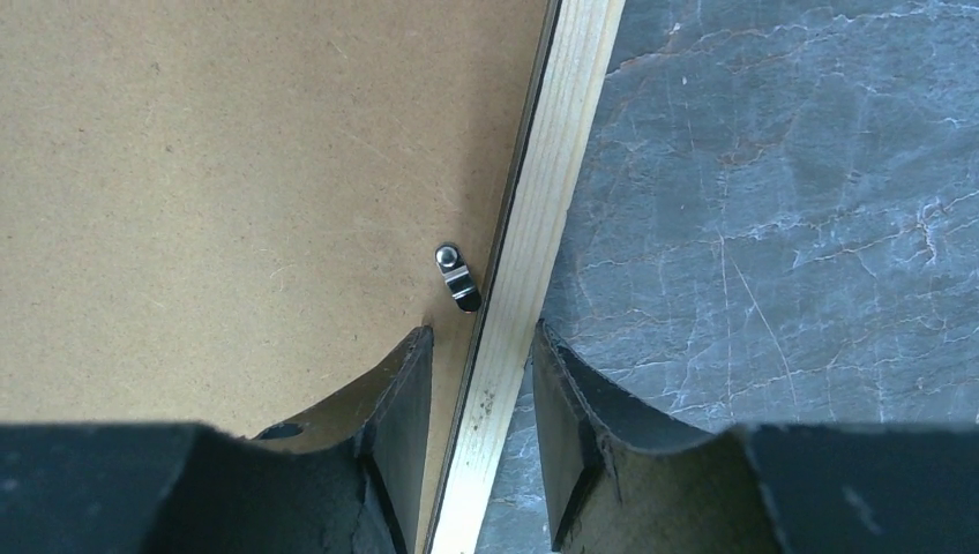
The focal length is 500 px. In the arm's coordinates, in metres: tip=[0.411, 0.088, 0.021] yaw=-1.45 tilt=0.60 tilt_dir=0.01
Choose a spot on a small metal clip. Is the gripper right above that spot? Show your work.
Small metal clip: at (460, 283)
Going straight down, the gripper lands at: (481, 334)
Offset right in the image ≈ -0.005 m
Offset up in the image ≈ 0.015 m
Image right, in the arm's axes = (cos(yaw), sin(yaw)) = (cos(-1.45), sin(-1.45)) = (0.121, -0.993)
Image up, in the arm's axes = (-sin(yaw), cos(yaw)) = (0.993, 0.121)
Move = offset right · image right + offset up · image up = -0.005 · (0.121, -0.993) + 0.015 · (0.993, 0.121) = (0.014, 0.007) m
Goal = tip + move = (0.411, 0.088) + (0.014, 0.007) = (0.425, 0.095) m
Distance to move = √(0.014² + 0.007²) = 0.016 m
Lined up (within 0.02 m)? 0.016 < 0.02, so yes
